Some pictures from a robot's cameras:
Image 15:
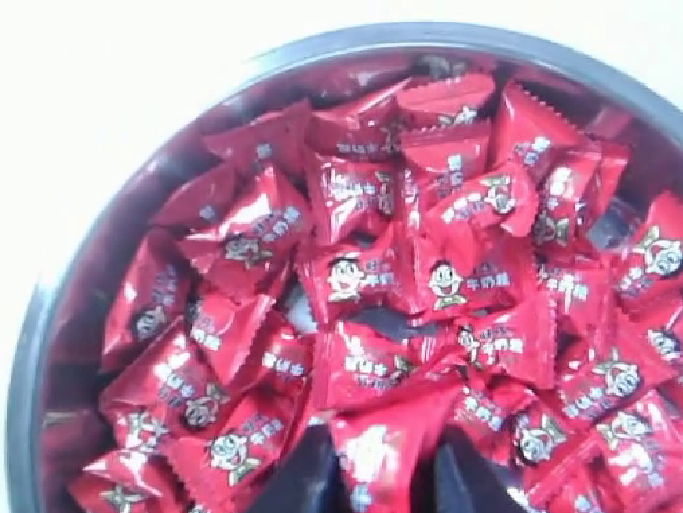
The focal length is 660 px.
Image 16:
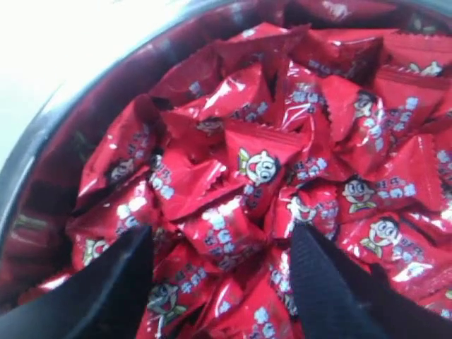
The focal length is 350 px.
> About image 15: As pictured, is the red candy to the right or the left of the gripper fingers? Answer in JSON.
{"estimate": "left"}
